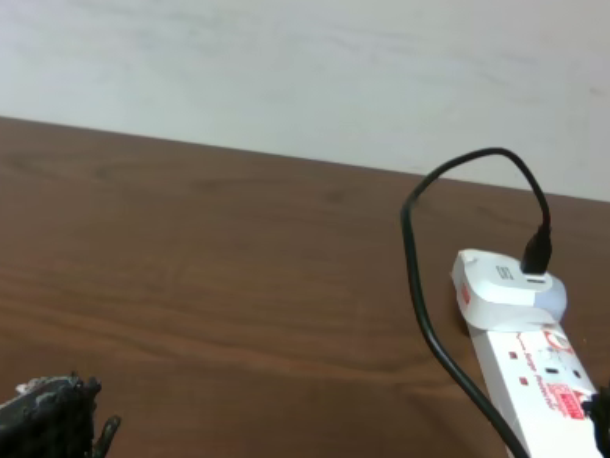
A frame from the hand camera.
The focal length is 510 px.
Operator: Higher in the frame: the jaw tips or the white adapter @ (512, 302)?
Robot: The white adapter @ (512, 302)
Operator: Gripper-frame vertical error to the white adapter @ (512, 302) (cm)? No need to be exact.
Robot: Down by 11 centimetres
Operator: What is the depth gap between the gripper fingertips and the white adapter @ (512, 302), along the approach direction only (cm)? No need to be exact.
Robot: Approximately 22 centimetres
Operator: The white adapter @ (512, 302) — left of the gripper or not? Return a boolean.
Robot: False
